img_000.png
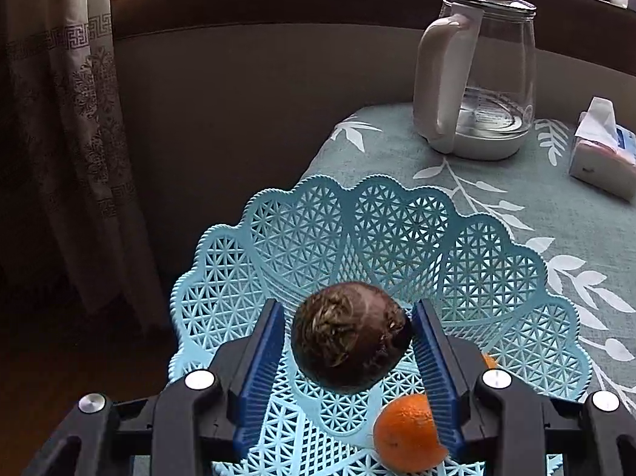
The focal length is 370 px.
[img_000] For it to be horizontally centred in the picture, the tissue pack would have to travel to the left.
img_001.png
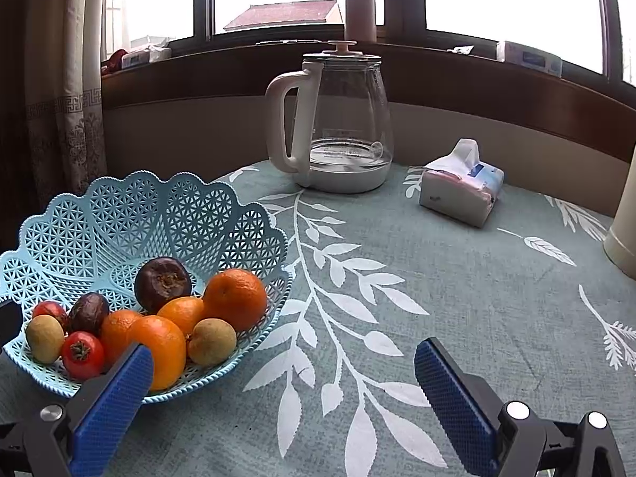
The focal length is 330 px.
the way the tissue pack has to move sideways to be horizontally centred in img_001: left.
